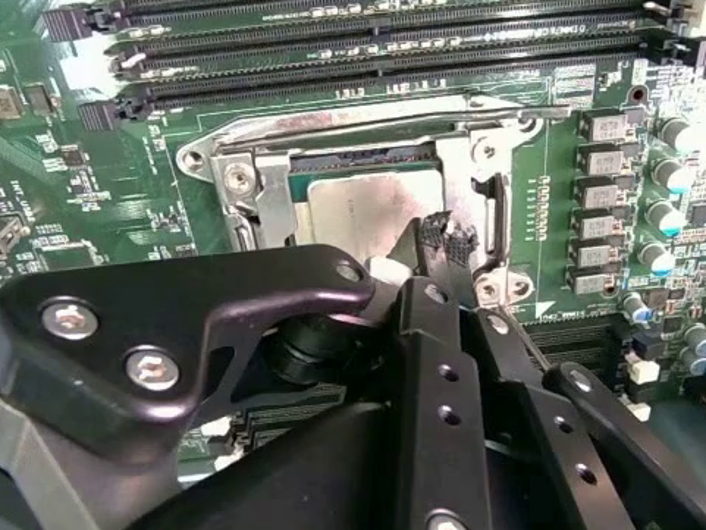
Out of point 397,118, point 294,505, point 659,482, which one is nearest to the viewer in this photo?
point 294,505

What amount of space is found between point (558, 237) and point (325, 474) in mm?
133

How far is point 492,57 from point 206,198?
89 mm

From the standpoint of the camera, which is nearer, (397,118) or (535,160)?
(397,118)

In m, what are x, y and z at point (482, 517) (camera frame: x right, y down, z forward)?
(0.015, 0.030, 0.068)

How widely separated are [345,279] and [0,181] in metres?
0.114

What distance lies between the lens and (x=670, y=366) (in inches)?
8.34

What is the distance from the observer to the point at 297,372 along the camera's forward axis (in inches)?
4.38

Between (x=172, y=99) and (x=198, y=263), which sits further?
(x=172, y=99)

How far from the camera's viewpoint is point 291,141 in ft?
0.523

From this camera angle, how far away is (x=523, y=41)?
15.2 cm

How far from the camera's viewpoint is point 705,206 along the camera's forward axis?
0.177m

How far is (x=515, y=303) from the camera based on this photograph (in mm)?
194

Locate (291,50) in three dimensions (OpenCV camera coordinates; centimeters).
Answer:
(-1.6, -5.4, 15.0)

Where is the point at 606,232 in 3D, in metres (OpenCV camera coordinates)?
(0.078, -0.010, 0.174)

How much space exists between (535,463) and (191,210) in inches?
4.90

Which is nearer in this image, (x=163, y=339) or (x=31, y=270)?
(x=163, y=339)

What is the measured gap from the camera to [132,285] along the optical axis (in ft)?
0.284

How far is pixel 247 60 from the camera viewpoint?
0.497ft

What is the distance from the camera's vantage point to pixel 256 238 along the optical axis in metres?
0.172

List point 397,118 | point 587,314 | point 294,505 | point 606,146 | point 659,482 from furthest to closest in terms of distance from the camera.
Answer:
point 587,314, point 606,146, point 397,118, point 659,482, point 294,505

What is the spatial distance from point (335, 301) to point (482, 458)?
0.137 ft

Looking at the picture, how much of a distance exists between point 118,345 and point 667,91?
6.19 inches
